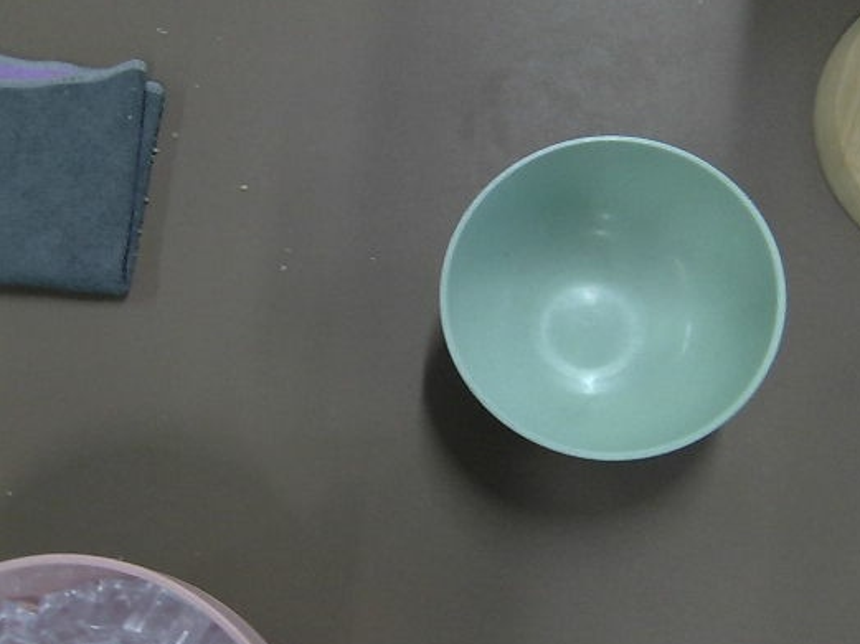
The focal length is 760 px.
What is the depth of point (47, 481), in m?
0.390
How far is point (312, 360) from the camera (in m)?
0.380
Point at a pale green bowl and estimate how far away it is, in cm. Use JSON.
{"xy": [616, 288], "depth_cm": 35.8}
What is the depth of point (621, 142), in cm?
31.9
